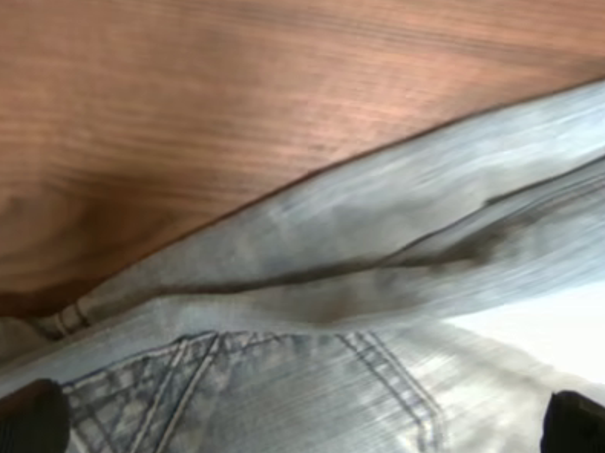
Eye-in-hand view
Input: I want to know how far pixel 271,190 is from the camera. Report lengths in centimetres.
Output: The depth is 21.7 centimetres.
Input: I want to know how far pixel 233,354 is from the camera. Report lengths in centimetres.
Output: The depth is 21.9 centimetres.
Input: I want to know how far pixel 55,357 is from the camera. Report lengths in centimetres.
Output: The depth is 20.4 centimetres.
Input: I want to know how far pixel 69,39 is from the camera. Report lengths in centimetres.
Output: The depth is 20.2 centimetres.
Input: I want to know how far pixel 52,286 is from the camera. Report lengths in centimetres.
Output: The depth is 21.3 centimetres.
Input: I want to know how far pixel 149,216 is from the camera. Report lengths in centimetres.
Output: The depth is 21.4 centimetres.
